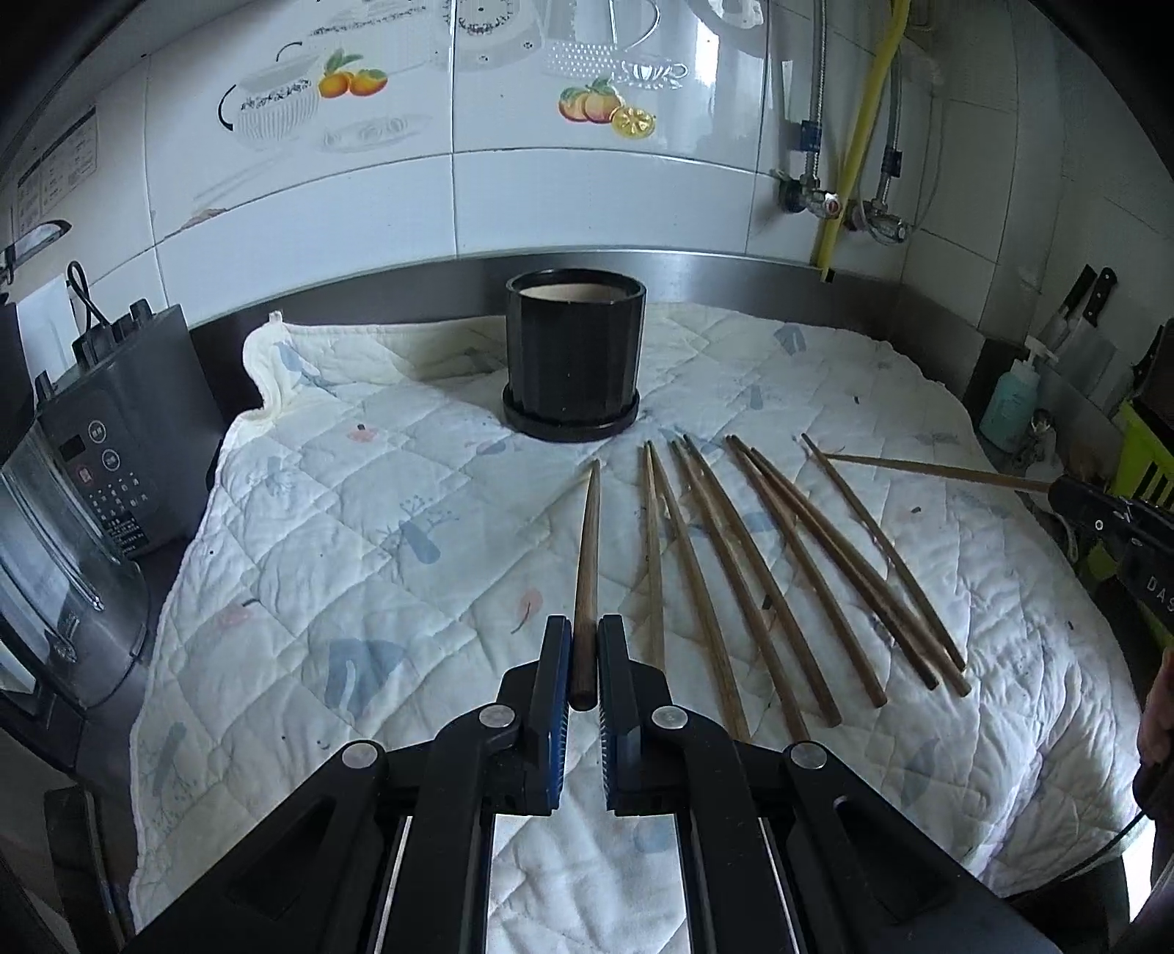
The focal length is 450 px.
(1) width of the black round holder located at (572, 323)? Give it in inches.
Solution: Around 3.8 in
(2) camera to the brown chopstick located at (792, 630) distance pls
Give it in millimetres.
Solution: Around 215 mm
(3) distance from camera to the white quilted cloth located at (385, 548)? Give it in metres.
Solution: Around 0.250 m
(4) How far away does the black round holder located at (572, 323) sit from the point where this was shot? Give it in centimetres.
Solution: Around 27.8 cm
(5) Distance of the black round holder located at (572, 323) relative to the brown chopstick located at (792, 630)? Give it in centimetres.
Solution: Around 22.9 cm
